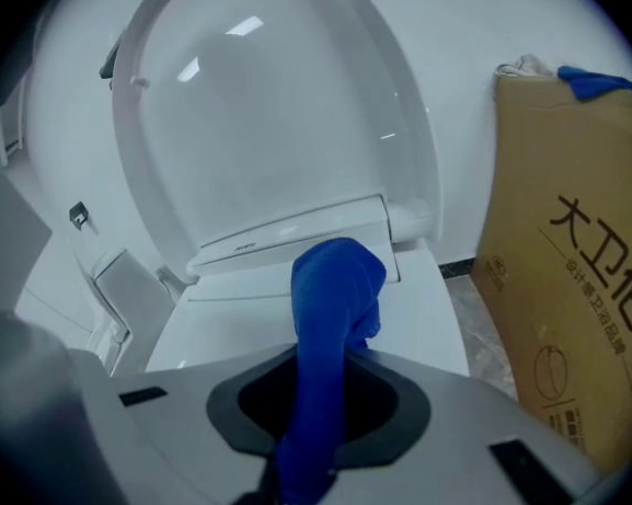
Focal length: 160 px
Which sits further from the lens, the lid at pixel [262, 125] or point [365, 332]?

lid at pixel [262, 125]

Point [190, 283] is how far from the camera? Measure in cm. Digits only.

26.5

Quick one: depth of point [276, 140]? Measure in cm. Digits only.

16.3

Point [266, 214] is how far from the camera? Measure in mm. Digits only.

210

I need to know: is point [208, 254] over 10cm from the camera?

yes

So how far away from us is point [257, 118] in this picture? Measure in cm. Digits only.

15.4

